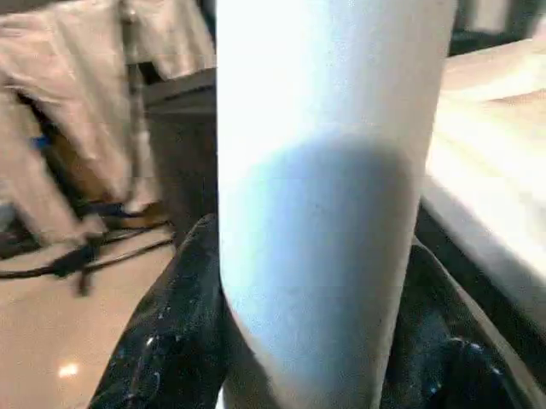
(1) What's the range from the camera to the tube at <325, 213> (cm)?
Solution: 5.7
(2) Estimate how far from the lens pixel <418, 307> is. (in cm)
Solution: 6.9
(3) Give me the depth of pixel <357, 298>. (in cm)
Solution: 6.4
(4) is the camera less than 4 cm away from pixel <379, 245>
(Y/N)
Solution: N
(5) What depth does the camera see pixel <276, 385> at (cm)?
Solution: 7.3
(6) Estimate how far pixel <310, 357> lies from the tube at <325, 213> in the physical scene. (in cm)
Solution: 3.2
